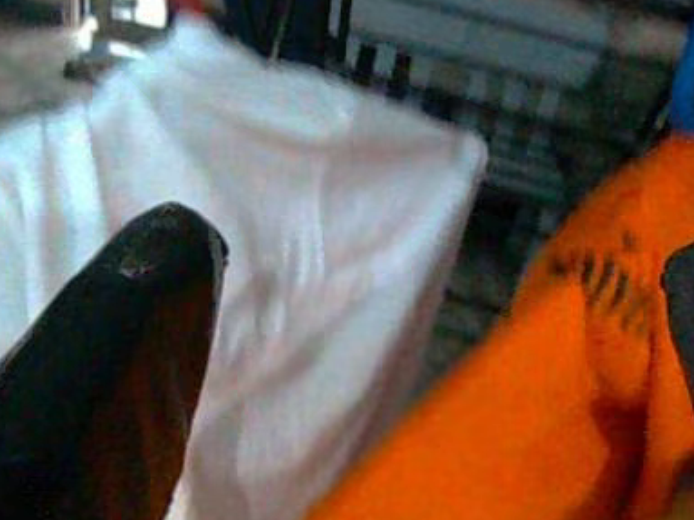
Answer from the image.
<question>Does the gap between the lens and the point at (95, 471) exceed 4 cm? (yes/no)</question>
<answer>yes</answer>
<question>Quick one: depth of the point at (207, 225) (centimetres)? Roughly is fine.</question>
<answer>10 cm or so.</answer>
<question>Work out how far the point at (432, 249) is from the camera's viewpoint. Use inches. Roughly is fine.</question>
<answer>The depth is 15 in.</answer>
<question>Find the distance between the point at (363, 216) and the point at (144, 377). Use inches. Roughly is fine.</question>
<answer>Roughly 11 in in a straight line.</answer>
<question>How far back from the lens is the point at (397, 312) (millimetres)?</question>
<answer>383 mm from the camera.</answer>
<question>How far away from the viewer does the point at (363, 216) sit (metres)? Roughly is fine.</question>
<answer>Close to 0.35 m.</answer>
